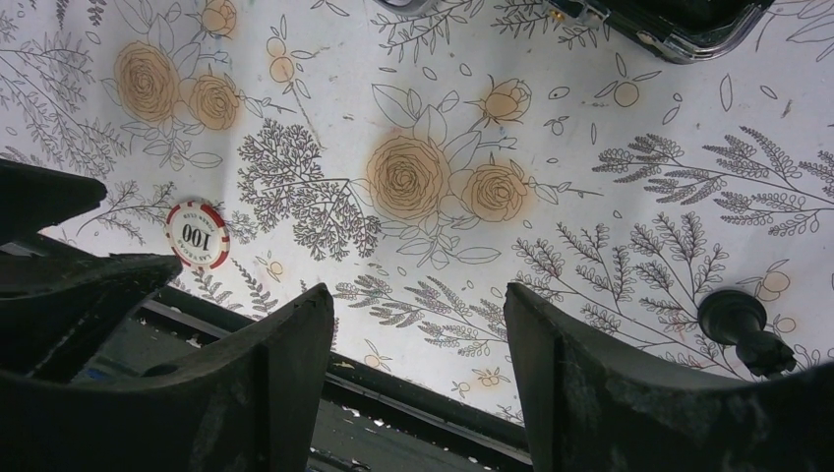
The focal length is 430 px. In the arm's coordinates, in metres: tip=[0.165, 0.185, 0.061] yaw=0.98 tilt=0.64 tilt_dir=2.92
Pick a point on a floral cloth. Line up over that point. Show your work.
Floral cloth: at (455, 151)
Going straight down, the gripper lands at: (452, 245)
Error right in the image: about 0.002 m
Error up in the image: about 0.044 m
Image right, in the arm's axes = (cos(yaw), sin(yaw)) = (cos(0.98), sin(0.98)) = (0.557, 0.830)
Image up, in the arm's axes = (-sin(yaw), cos(yaw)) = (-0.830, 0.557)
Move = error right * image right + error up * image up = 0.002 * (0.557, 0.830) + 0.044 * (-0.830, 0.557) = (-0.035, 0.026) m
Goal = tip + move = (0.165, 0.185) + (-0.035, 0.026) = (0.130, 0.211) m
Length of the move = sqrt((-0.035)^2 + 0.026^2) = 0.044 m
Already lined up (within 0.02 m)? 0.044 >= 0.02, so no
